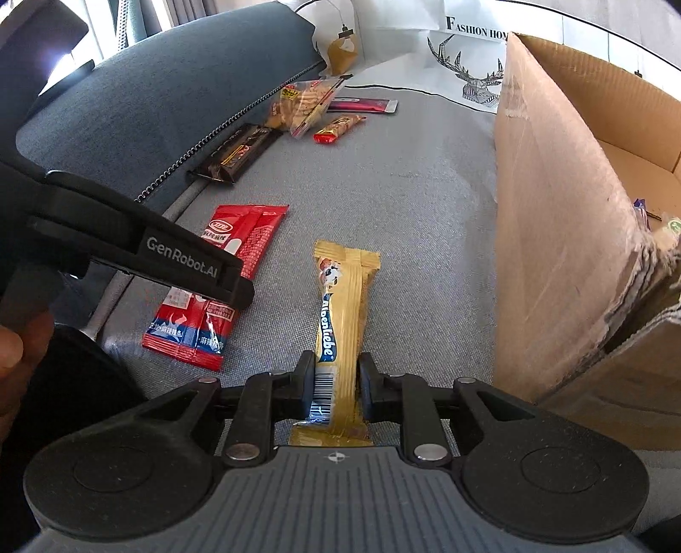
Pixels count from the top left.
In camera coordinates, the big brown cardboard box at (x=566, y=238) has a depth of 8.9 centimetres.
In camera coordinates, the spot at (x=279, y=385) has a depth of 9.4 centimetres.
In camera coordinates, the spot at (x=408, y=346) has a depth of 17.4 centimetres.
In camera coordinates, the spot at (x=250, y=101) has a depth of 33.9 centimetres.
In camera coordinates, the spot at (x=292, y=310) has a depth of 19.6 centimetres.
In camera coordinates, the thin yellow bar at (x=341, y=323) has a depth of 13.3 centimetres.
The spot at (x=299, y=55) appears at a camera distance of 39.6 centimetres.
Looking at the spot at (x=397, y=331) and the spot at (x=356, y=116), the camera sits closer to the spot at (x=397, y=331).
